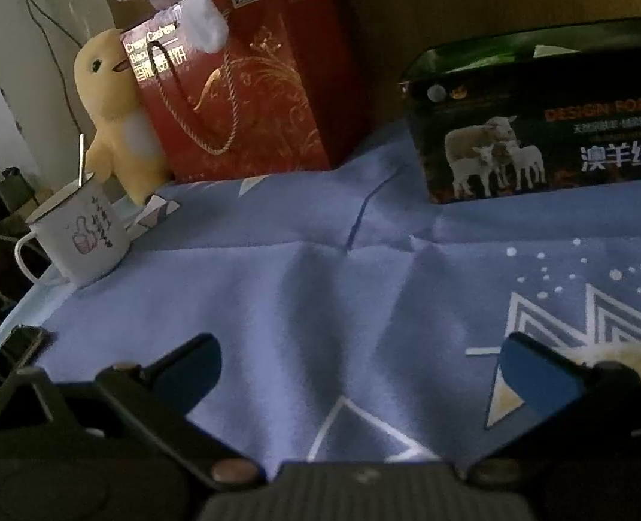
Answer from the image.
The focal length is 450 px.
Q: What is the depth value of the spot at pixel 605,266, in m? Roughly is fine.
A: 0.17 m
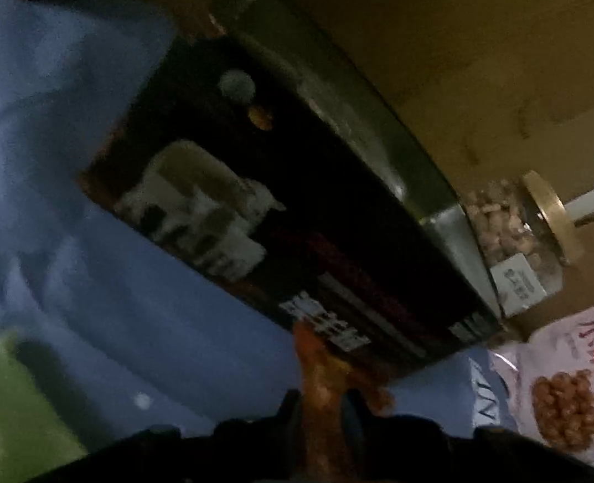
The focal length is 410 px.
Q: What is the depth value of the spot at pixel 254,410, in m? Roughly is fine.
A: 0.15 m
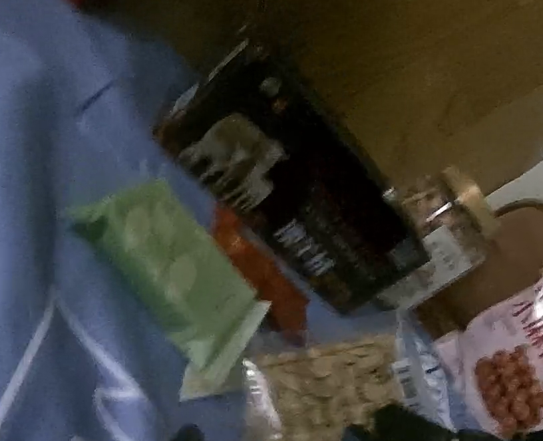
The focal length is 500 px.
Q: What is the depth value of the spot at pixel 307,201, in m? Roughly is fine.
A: 0.32 m
